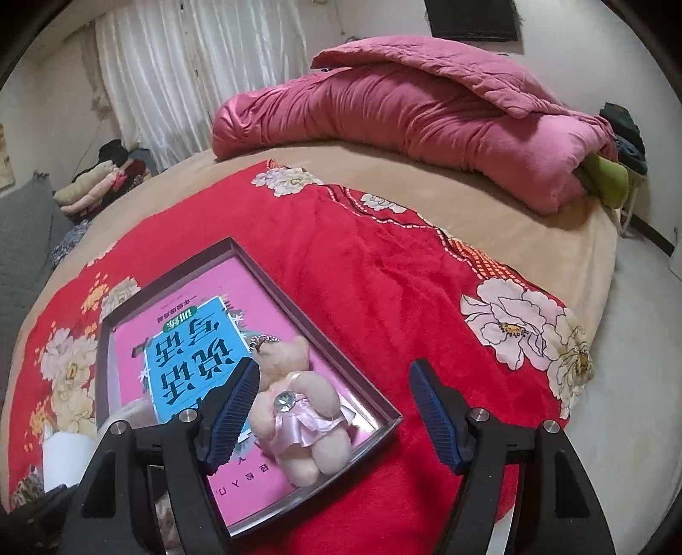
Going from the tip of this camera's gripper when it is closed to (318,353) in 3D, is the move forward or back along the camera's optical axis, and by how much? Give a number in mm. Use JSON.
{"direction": "forward", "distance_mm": 75}

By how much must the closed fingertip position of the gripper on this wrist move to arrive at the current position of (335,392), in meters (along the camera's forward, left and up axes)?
(0.017, 0.002, -0.022)

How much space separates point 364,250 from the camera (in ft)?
0.915

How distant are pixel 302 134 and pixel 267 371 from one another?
0.812 meters

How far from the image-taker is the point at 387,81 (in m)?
0.431

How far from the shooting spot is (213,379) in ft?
0.652

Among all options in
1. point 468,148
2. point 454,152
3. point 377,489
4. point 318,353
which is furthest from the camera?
point 454,152

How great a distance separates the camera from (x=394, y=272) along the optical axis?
254mm

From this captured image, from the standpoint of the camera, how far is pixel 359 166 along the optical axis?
513mm

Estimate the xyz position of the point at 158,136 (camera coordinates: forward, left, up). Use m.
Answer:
(1.747, 1.699, 1.485)

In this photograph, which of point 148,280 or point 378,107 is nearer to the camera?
point 148,280

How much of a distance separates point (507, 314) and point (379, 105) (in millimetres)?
507

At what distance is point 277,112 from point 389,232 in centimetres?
76.2

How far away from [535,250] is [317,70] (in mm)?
3279

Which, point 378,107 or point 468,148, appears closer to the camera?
point 468,148

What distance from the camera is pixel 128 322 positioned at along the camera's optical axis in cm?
26.4

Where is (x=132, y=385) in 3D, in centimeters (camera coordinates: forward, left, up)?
(20.1, 21.3, -9.7)

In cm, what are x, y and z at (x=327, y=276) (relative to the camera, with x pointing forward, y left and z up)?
(25.8, 0.9, 1.6)

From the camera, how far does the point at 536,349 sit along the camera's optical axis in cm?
17.4

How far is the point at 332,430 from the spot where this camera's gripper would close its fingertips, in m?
0.039

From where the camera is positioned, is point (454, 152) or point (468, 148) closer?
point (468, 148)

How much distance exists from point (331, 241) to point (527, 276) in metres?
0.221

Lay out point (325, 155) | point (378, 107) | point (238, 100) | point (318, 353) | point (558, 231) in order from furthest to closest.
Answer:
point (238, 100)
point (325, 155)
point (378, 107)
point (558, 231)
point (318, 353)

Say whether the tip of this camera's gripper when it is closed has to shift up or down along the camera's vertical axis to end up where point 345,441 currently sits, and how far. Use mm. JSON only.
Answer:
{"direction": "down", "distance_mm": 44}

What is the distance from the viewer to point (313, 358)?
0.662ft

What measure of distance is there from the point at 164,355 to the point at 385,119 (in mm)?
578

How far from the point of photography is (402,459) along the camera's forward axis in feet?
0.444
